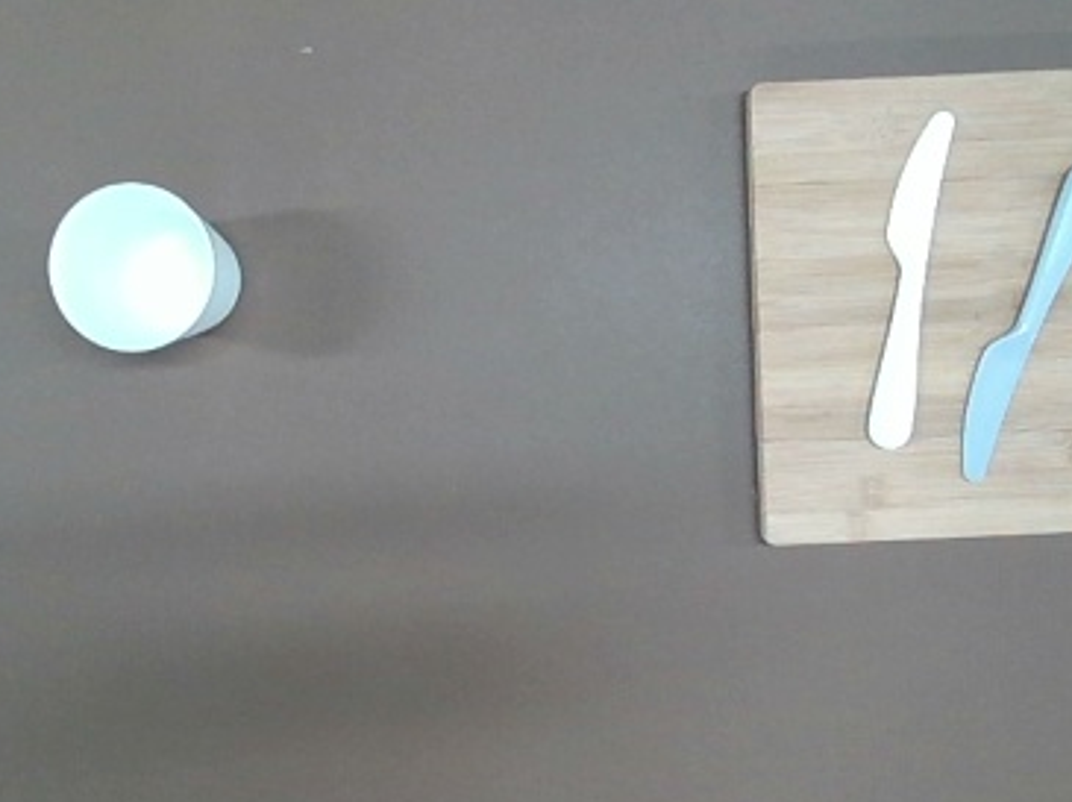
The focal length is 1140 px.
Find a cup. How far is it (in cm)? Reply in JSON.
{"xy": [142, 274], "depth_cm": 54.4}
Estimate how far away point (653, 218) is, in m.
0.595
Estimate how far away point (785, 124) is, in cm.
58.1
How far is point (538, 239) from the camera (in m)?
0.597
